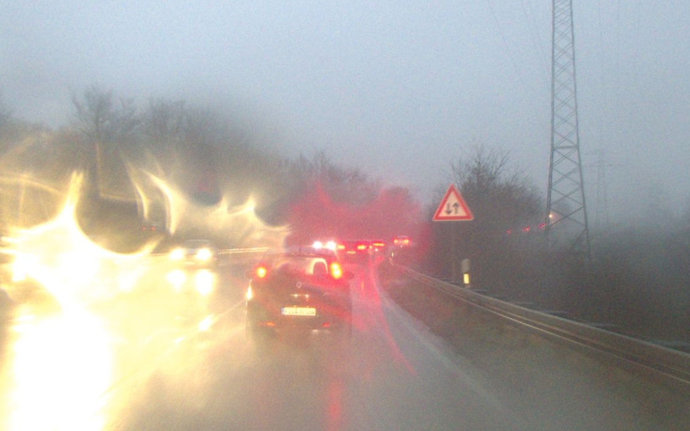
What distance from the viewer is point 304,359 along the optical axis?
13621 mm

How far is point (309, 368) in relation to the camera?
1361cm

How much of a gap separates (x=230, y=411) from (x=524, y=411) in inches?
115

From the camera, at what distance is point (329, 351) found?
13.6 meters

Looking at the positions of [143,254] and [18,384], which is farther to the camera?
[143,254]

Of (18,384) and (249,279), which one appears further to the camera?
(249,279)

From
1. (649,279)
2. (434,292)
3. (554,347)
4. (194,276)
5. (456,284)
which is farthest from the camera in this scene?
(194,276)

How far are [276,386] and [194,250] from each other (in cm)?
3677

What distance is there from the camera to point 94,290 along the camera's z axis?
84.4ft

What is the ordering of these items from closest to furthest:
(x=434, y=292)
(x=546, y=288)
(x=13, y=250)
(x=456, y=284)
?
(x=456, y=284)
(x=434, y=292)
(x=546, y=288)
(x=13, y=250)

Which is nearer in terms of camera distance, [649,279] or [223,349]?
[223,349]

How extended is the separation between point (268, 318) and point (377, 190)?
7.17 metres

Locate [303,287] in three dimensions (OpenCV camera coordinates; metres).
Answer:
(-0.59, 0.99, 13.75)

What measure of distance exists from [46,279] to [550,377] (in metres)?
17.9

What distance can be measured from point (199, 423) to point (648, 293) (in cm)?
1090

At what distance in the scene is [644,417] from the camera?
26.8ft

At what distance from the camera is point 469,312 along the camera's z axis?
59.3 ft

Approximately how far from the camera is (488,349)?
13.5 m

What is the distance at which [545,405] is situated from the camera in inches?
375

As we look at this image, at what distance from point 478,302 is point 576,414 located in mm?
9436

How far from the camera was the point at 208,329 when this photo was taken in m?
13.7

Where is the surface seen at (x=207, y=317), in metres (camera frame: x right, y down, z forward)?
(-1.95, 1.39, 13.48)

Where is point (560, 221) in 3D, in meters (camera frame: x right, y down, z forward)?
(4.43, 0.12, 20.01)
